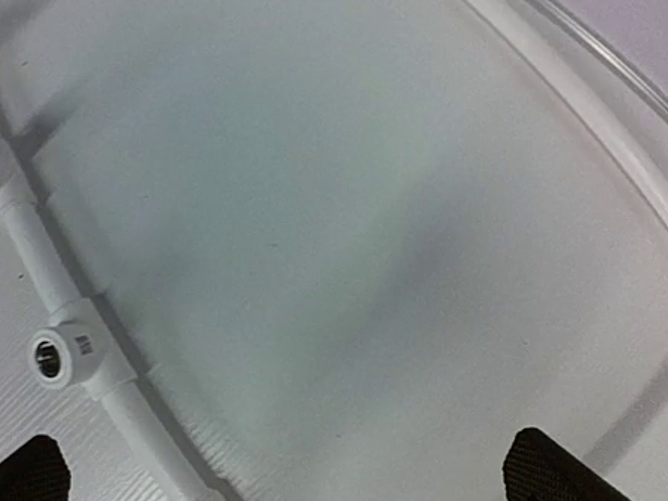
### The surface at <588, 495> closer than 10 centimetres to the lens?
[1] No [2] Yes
[2]

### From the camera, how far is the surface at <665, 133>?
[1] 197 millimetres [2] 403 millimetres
[2]

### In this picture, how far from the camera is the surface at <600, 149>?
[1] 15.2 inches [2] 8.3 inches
[1]

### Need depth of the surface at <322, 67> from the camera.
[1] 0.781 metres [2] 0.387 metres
[2]

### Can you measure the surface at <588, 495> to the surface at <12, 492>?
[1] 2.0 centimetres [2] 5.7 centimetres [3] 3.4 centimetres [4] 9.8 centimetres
[4]

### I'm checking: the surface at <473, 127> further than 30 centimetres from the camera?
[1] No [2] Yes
[2]

